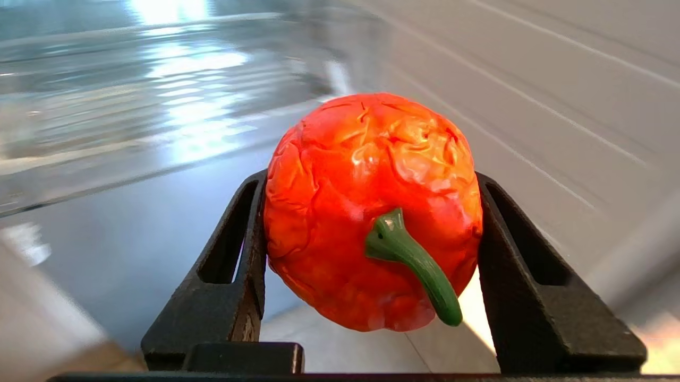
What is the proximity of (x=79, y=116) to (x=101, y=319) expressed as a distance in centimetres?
46.2

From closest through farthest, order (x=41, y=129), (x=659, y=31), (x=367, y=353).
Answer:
(x=659, y=31) < (x=41, y=129) < (x=367, y=353)

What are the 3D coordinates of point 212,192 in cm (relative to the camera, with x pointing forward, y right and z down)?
(67.6, -25.3, 0.3)

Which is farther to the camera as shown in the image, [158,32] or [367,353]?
[367,353]

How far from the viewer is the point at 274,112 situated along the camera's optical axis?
2.062 feet

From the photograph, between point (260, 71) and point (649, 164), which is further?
point (260, 71)

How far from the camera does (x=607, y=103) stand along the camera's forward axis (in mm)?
245

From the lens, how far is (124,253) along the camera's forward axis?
0.664 metres

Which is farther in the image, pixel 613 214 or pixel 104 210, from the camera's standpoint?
pixel 104 210

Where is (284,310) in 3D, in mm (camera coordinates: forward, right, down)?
(1174, -193, 409)

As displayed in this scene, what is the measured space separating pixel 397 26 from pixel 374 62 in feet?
0.237

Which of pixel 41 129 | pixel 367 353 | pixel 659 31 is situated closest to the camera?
pixel 659 31

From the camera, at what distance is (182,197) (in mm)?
647

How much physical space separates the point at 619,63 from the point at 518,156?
114 mm

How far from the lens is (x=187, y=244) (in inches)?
28.86

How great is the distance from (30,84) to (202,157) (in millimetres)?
258

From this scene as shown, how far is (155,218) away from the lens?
64.6 centimetres

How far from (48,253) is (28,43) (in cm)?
33.6

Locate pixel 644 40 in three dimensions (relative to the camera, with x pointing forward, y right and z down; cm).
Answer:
(21.3, 19.0, -9.4)

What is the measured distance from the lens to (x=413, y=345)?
1.126m

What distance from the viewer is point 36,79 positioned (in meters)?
0.510

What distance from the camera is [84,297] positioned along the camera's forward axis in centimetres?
68.5

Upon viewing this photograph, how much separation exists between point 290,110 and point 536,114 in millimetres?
443
